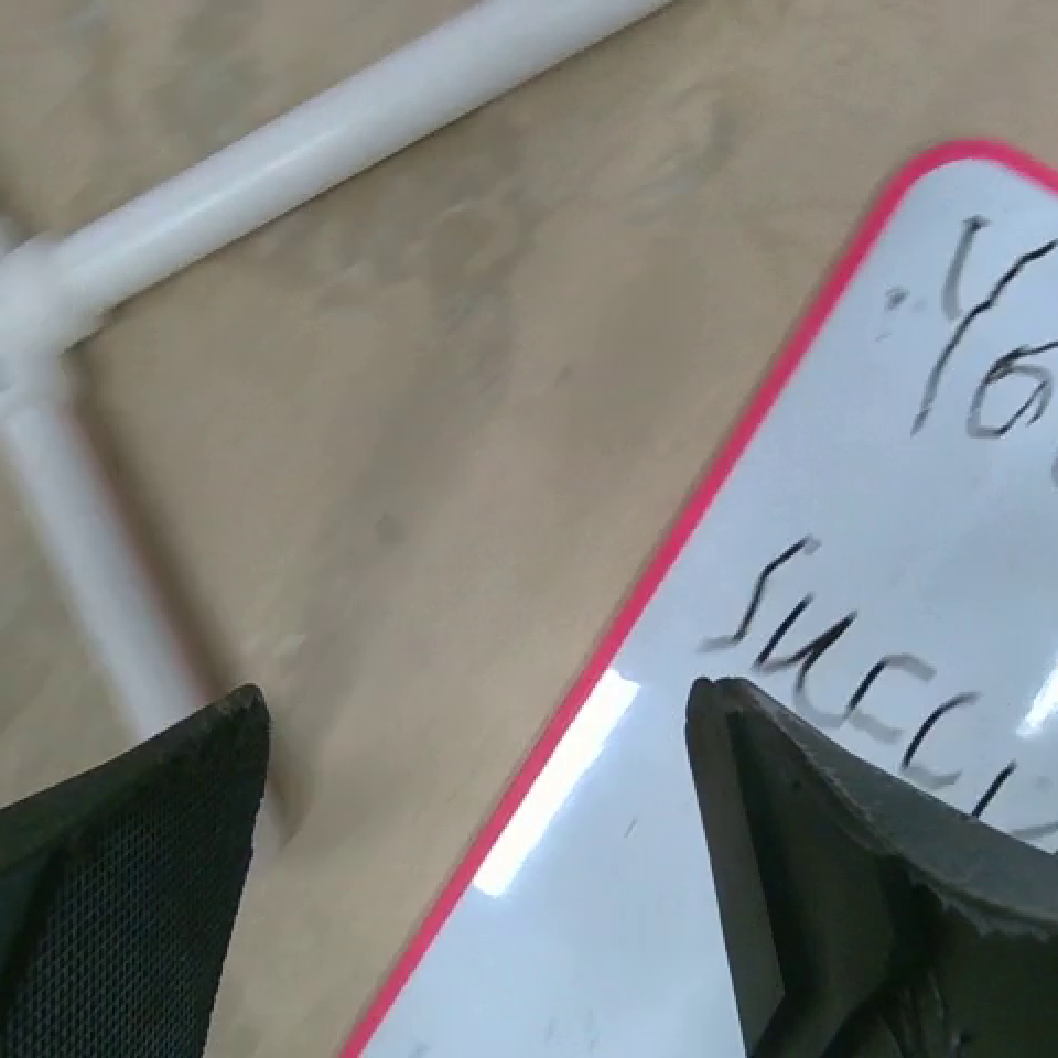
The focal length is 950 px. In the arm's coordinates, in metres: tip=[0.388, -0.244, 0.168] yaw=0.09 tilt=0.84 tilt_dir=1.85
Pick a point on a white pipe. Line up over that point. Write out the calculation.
White pipe: at (494, 45)
Going straight down, the gripper lands at: (614, 603)
Error right in the picture: about -0.033 m
Error up in the picture: about 0.167 m
Picture right, in the arm's axes = (cos(yaw), sin(yaw)) = (cos(0.09), sin(0.09)) = (0.996, 0.090)
Picture up, in the arm's axes = (-sin(yaw), cos(yaw)) = (-0.090, 0.996)
Move = error right * picture right + error up * picture up = -0.033 * (0.996, 0.090) + 0.167 * (-0.090, 0.996) = (-0.048, 0.163) m
Goal = tip + move = (0.388, -0.244) + (-0.048, 0.163) = (0.340, -0.081) m
Distance to move = sqrt((-0.048)^2 + 0.163^2) = 0.170 m
Lined up already (within 0.02 m)? 0.170 >= 0.02, so no
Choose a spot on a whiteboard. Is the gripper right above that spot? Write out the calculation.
Whiteboard: at (1041, 545)
Going straight down, the gripper lands at: (614, 603)
Error right in the picture: about 0.127 m
Error up in the picture: about 0.020 m
Picture right, in the arm's axes = (cos(yaw), sin(yaw)) = (cos(0.09), sin(0.09)) = (0.996, 0.090)
Picture up, in the arm's axes = (-sin(yaw), cos(yaw)) = (-0.090, 0.996)
Move = error right * picture right + error up * picture up = 0.127 * (0.996, 0.090) + 0.020 * (-0.090, 0.996) = (0.125, 0.031) m
Goal = tip + move = (0.388, -0.244) + (0.125, 0.031) = (0.513, -0.213) m
Distance to move = sqrt(0.125^2 + 0.031^2) = 0.129 m
Lined up (within 0.02 m)? 0.129 >= 0.02, so no
